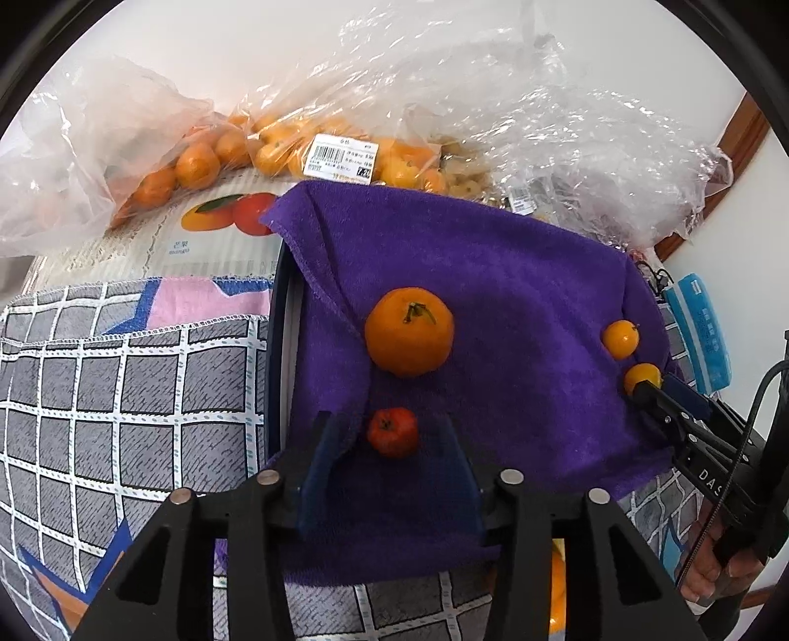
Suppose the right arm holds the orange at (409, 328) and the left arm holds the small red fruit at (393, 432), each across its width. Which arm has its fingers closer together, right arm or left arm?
left arm
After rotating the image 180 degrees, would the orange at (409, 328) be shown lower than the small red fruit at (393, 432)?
yes
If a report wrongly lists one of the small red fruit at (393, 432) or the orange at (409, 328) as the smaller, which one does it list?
the orange
